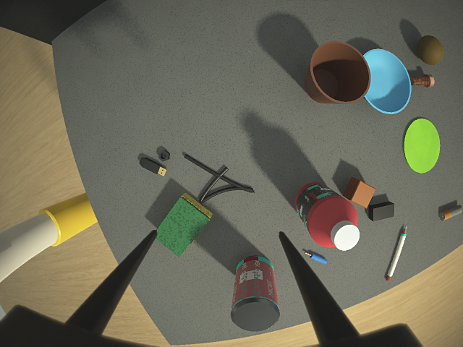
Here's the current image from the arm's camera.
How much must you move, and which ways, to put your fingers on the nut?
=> 4.0 in to the left, 0.4 in up, 9.2 in forward
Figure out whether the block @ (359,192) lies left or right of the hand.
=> Right
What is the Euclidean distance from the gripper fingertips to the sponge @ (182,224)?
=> Roughly 8.9 in
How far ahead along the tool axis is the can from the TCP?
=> Roughly 3.9 in
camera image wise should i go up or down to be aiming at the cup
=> Up
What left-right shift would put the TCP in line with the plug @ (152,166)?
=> 4.6 in to the left
